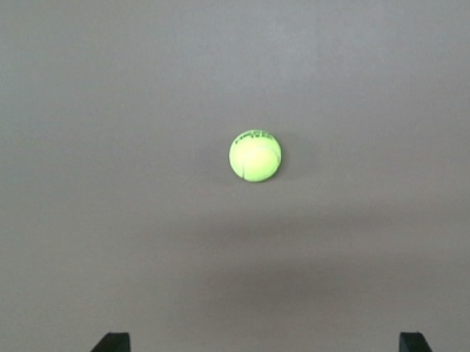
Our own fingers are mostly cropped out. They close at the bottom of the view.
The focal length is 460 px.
Lateral offset direction of the tennis ball seen at (256, 150) relative to the TCP: left or right?
A: left B: right
A
I want to point straight at the tennis ball seen at (256, 150). In my camera view, up or down?
A: down B: up
B
How far is it, along the gripper's heading, from the fingertips to the tennis ball seen at (256, 150)?
A: 41.1cm B: 135.0cm C: 74.5cm D: 22.7cm
A
